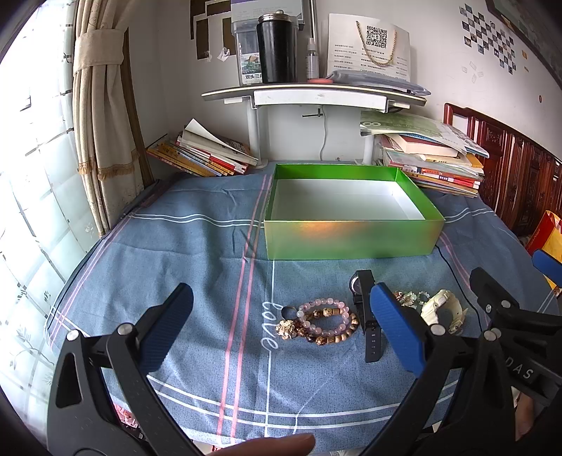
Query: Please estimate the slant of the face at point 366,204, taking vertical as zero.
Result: About 88°.
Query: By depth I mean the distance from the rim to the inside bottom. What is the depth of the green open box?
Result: About 7.0 cm.
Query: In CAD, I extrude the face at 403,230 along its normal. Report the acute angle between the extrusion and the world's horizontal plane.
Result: About 1°.
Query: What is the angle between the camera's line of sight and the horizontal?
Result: About 38°.
